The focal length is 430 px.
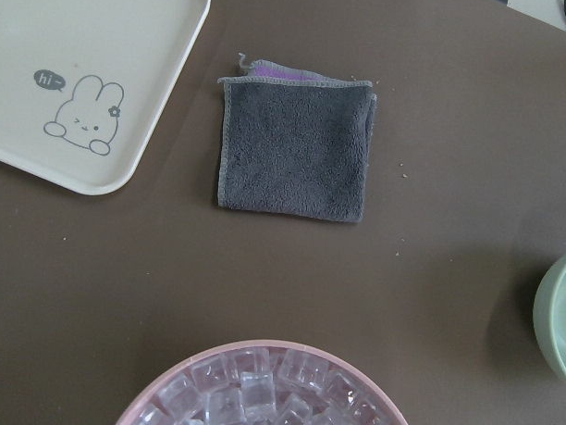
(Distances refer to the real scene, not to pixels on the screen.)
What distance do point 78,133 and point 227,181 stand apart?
136 mm

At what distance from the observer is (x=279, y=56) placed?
382mm

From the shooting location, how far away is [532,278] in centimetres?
36.4

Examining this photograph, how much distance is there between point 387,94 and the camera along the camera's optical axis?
1.249 feet

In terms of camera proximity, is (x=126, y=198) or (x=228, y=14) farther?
(x=228, y=14)

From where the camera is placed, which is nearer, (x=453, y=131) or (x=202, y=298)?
(x=202, y=298)

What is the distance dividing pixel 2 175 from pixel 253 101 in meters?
0.220

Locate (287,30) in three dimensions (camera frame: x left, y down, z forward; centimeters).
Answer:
(-0.4, -16.5, 38.6)

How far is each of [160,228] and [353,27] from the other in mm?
249

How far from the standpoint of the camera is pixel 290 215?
36.4cm

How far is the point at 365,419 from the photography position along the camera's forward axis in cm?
27.3

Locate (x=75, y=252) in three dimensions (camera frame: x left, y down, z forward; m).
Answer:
(0.171, 0.033, 0.353)

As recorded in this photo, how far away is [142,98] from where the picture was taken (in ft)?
1.216

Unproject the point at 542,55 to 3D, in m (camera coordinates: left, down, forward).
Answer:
(-0.240, -0.146, 0.392)

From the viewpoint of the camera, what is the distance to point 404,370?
350 millimetres

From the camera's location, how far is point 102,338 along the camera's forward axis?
345 mm

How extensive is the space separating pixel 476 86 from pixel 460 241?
142 millimetres

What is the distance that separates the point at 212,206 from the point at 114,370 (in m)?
0.152

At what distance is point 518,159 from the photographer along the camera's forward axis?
1.239ft

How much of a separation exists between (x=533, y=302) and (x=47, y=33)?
0.480 metres
